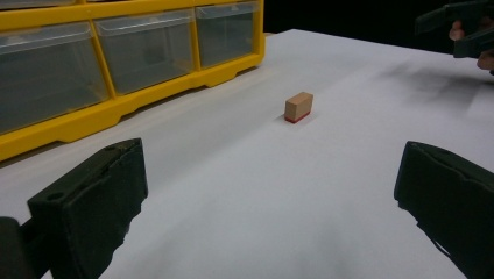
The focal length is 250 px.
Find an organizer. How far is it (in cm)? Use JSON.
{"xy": [100, 56], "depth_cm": 25.6}
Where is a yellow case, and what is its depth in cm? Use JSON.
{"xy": [72, 126], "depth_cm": 25.3}
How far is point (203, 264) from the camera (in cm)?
15.4
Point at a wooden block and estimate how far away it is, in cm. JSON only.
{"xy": [297, 105], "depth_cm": 27.7}
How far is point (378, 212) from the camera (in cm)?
18.6
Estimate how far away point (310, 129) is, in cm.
28.0
